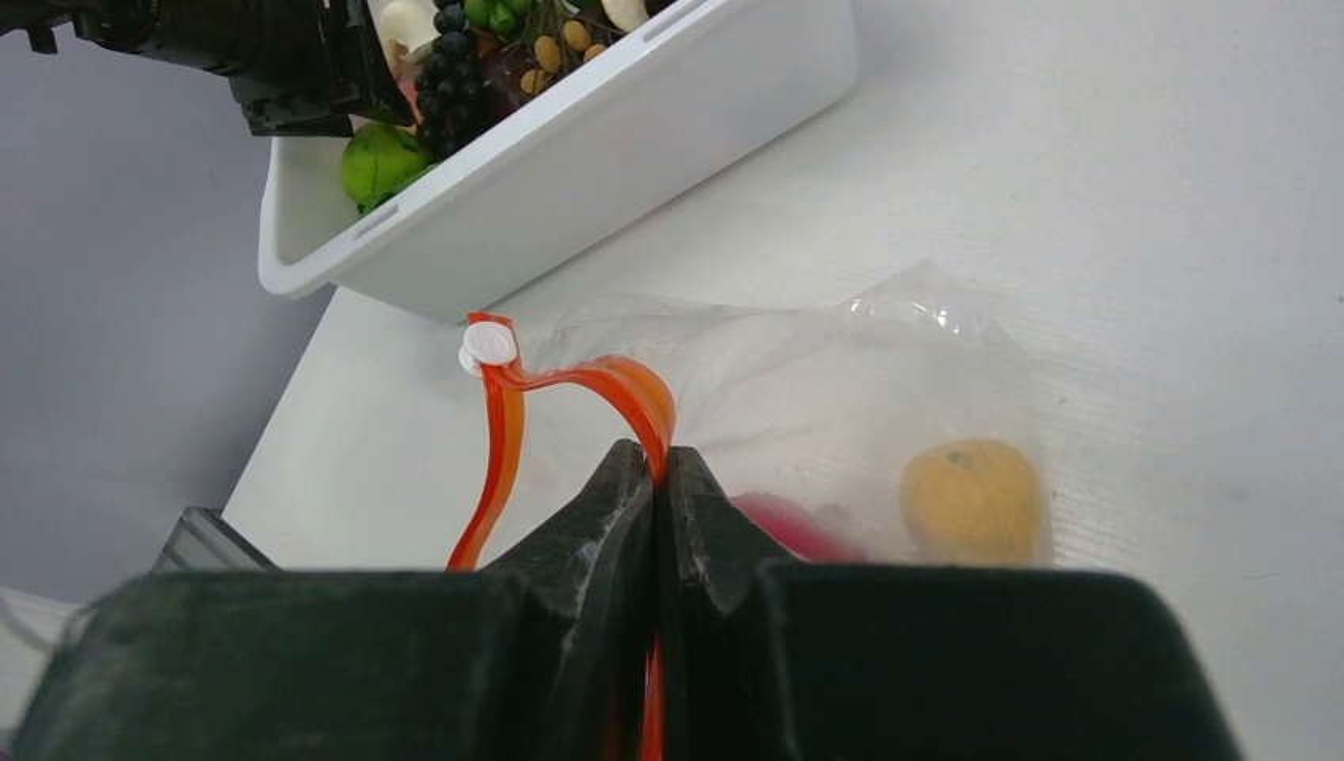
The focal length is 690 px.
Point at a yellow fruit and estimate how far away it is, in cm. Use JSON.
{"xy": [967, 482], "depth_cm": 33.6}
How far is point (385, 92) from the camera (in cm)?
46.2
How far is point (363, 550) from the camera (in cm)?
52.8
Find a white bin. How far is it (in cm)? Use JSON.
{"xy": [729, 67], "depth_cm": 38.4}
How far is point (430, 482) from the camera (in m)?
0.517
